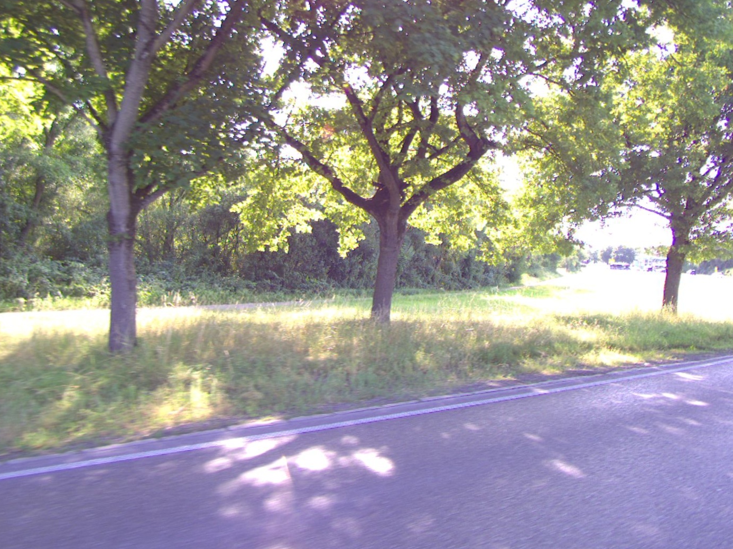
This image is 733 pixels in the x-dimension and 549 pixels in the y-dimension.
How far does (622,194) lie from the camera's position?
21049mm

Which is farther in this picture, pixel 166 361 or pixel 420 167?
pixel 420 167

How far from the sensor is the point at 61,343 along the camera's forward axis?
7735 millimetres

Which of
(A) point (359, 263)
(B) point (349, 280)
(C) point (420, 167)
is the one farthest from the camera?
(A) point (359, 263)

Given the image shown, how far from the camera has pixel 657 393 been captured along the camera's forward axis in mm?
7260

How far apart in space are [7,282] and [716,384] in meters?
21.5

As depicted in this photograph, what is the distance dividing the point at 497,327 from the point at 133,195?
8.63 meters

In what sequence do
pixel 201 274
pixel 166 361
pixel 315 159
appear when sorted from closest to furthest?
1. pixel 166 361
2. pixel 315 159
3. pixel 201 274

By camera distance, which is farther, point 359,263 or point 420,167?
point 359,263

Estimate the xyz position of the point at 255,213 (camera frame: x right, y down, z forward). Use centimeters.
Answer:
(-408, -214, 1873)

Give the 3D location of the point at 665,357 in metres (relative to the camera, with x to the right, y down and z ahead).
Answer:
(5.82, 1.56, 10.84)

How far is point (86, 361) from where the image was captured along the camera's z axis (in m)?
7.12

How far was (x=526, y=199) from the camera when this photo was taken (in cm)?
2367

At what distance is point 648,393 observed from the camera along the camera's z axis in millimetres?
7258

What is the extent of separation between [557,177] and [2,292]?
68.9 ft

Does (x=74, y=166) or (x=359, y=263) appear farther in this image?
(x=359, y=263)

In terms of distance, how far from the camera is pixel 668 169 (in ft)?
60.4

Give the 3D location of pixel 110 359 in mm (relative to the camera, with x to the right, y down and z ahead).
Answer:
(-3797, 1207, 7380)

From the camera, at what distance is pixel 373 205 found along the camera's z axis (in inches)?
597

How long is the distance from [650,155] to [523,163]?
493 centimetres

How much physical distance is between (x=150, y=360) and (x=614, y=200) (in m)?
18.0

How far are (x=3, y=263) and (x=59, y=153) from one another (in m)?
10.6

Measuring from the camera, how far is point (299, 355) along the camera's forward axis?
8.30m
